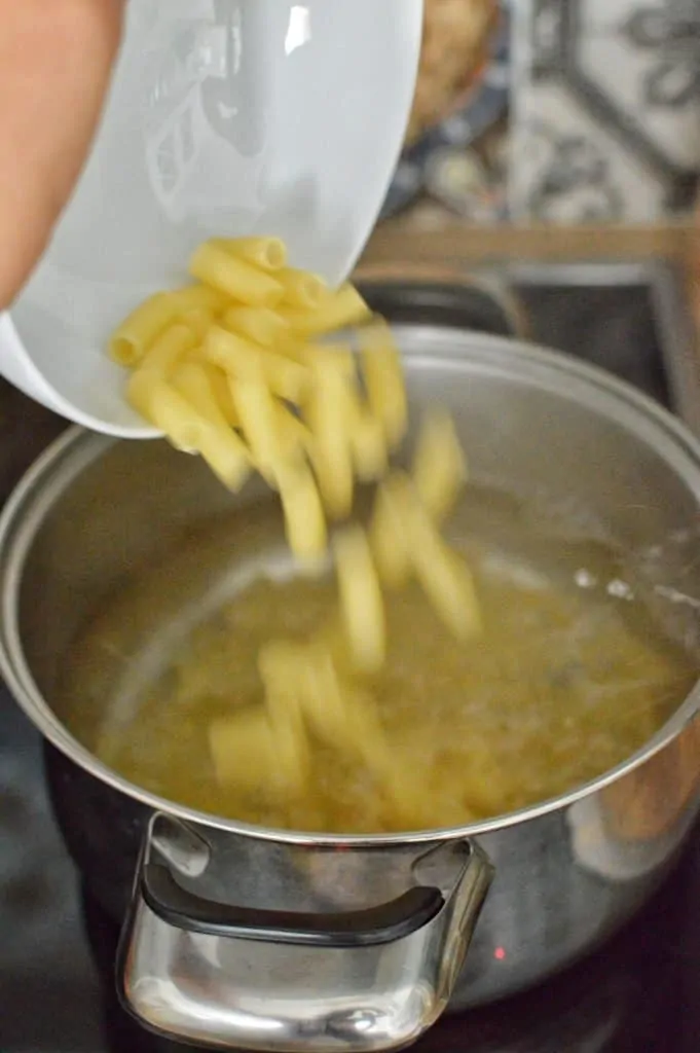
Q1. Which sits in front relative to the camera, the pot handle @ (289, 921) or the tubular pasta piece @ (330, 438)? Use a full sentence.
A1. Between the pot handle @ (289, 921) and the tubular pasta piece @ (330, 438), the one more in the foreground is the pot handle.

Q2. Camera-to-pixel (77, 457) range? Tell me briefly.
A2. The z-distance from the camera to pixel (77, 457) is 668 millimetres.

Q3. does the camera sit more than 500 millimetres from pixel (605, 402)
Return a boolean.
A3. true

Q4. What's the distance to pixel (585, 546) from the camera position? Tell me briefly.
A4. The camera sees pixel (585, 546) at a depth of 737 millimetres.

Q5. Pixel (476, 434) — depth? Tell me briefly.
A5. The range from the camera to pixel (476, 434) is 731 millimetres.

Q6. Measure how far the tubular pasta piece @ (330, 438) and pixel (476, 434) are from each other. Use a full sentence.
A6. As the crow flies, the tubular pasta piece @ (330, 438) to pixel (476, 434) is 112 millimetres.

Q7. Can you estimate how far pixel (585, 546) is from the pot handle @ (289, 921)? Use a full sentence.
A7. Going straight from the pot handle @ (289, 921) to pixel (585, 546) covers 271 millimetres.

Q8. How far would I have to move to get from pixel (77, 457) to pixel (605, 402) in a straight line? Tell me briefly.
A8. The distance from pixel (77, 457) to pixel (605, 402) is 189 millimetres.

